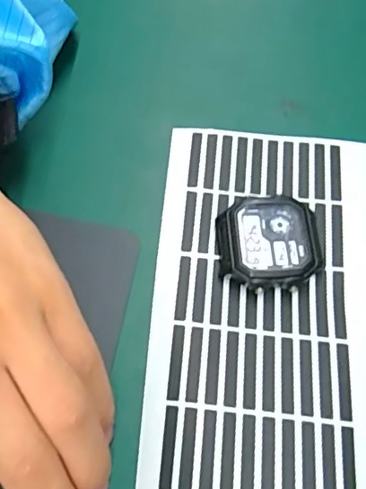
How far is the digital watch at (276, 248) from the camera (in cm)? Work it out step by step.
Edges: (216, 242), (320, 242)
Actual size ~ 4.5 cm
Size in the image = 320 - 216 = 104 px
Focal length ~ 530 px
Distance from the camera = focal length * actual size / size in the image = 530 * 4.5 / 104 = 22.9 cm
